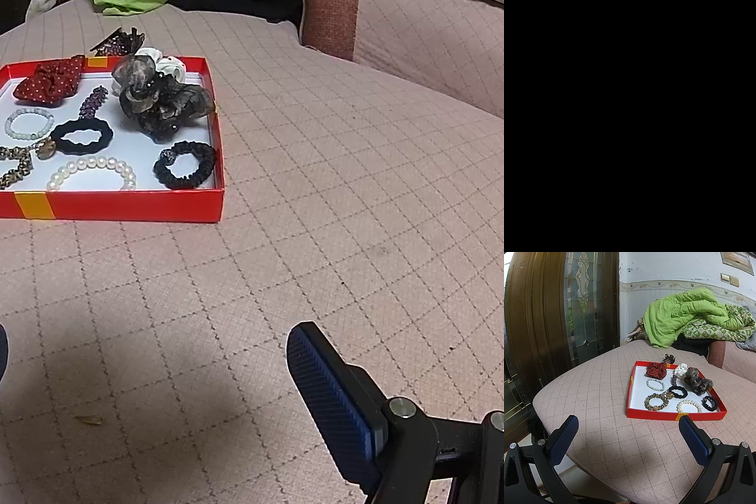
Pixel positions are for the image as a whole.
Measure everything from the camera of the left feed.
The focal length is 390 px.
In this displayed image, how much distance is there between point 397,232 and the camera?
1.056 feet

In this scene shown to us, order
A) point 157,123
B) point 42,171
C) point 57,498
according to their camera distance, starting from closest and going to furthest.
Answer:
point 57,498
point 42,171
point 157,123

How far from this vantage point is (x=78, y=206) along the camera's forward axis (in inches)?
10.19

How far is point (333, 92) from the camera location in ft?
1.59

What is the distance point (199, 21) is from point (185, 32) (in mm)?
57

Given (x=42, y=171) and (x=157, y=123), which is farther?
(x=157, y=123)

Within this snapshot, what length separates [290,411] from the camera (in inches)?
8.07

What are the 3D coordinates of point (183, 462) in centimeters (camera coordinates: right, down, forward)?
(-2.9, 10.9, 17.9)

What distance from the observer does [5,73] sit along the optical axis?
0.38 metres

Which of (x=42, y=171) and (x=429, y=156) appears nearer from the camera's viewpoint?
(x=42, y=171)

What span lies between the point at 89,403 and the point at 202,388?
62 mm

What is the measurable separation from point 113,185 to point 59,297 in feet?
0.36

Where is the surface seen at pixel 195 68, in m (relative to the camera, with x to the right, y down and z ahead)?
(-0.061, -0.225, 0.443)

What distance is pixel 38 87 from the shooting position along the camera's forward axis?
34.6cm

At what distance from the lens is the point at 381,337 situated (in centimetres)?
24.8

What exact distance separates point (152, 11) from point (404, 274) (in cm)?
62.6

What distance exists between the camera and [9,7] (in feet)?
2.70

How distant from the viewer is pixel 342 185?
1.154 feet

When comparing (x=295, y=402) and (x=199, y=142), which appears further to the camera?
(x=199, y=142)

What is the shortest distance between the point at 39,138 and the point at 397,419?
1.204ft

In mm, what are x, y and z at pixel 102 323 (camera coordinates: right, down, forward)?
(-88, 44, 220)

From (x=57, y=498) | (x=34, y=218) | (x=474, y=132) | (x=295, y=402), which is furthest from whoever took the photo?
(x=474, y=132)

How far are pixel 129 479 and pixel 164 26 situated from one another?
0.64 m
